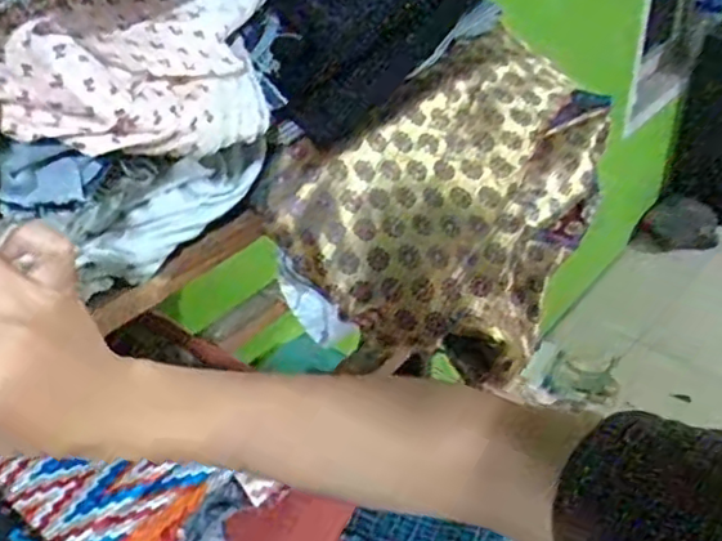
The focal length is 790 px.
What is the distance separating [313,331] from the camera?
0.652 meters

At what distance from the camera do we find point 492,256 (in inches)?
20.84

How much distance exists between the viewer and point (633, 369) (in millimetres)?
1784

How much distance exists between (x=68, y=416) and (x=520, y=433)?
0.215 meters

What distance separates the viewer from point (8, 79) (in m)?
0.346

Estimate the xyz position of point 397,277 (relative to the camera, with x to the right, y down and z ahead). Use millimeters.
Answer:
(24, 5, 515)

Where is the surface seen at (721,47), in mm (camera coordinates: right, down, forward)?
(893, -553, 1953)

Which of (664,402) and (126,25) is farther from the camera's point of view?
(664,402)

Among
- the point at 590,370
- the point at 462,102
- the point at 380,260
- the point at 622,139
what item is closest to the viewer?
the point at 380,260

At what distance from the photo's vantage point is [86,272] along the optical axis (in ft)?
1.560

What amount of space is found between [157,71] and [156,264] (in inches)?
5.26

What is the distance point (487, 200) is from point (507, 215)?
18 millimetres

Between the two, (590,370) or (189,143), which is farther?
(590,370)

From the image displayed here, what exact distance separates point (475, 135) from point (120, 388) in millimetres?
323

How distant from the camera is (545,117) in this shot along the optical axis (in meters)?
0.578

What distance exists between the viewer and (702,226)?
224.8cm

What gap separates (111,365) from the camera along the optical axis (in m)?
0.349

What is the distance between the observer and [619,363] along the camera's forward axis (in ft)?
5.857

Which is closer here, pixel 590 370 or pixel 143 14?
pixel 143 14

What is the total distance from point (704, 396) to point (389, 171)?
150.6 centimetres

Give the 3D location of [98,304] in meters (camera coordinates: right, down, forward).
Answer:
(-0.163, 0.021, 0.489)

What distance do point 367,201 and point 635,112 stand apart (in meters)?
1.664

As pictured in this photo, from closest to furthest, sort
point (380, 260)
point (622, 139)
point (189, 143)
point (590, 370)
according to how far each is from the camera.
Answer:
point (189, 143) < point (380, 260) < point (590, 370) < point (622, 139)
